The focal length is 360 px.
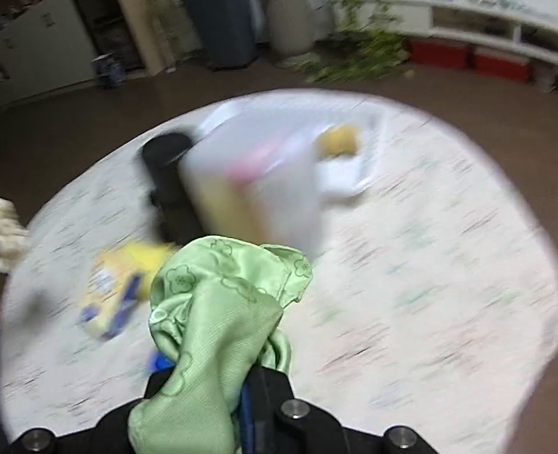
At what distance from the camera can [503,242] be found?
323 millimetres

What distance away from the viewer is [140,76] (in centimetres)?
242.0

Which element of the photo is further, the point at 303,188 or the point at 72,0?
the point at 72,0

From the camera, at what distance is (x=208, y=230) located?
374 mm

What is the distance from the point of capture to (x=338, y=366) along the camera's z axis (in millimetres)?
267

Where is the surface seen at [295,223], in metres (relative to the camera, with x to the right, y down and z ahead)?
(0.014, -0.003, 0.299)

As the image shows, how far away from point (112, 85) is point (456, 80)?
2384 mm

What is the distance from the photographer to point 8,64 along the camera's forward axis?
275.2cm

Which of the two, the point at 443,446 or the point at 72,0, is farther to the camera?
the point at 72,0

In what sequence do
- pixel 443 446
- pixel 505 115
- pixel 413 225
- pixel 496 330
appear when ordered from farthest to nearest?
pixel 505 115
pixel 413 225
pixel 496 330
pixel 443 446

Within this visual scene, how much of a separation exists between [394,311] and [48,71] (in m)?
3.672

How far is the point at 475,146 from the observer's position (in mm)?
1202

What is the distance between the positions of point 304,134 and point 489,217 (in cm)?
23.6

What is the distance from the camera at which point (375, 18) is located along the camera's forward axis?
1536 millimetres

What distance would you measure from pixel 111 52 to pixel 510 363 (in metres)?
2.985

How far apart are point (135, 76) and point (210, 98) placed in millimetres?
1066

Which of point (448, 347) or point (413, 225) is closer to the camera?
point (448, 347)

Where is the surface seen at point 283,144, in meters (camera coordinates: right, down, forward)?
(0.004, -0.065, 0.275)

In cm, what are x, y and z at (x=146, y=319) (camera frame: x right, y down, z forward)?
(-13.0, 9.2, 32.4)

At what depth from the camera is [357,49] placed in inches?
69.66

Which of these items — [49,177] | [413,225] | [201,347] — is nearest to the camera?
[201,347]

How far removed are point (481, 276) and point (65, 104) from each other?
124.16 inches

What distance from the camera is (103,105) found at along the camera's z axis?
218.9cm
